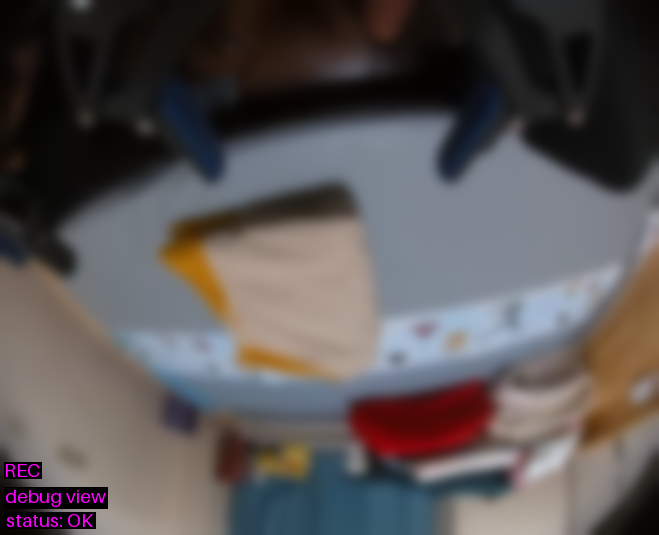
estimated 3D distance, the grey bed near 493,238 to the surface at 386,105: 28 cm
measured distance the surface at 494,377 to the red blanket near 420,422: 37 cm
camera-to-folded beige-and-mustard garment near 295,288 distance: 33 cm
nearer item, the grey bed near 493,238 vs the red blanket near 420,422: the grey bed
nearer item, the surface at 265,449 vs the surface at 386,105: the surface at 386,105
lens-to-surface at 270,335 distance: 41 cm
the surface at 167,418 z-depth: 104 cm
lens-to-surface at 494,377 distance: 81 cm
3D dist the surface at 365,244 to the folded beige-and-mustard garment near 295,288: 11 cm
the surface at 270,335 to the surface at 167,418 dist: 137 cm
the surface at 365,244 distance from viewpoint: 30 cm
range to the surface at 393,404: 85 cm
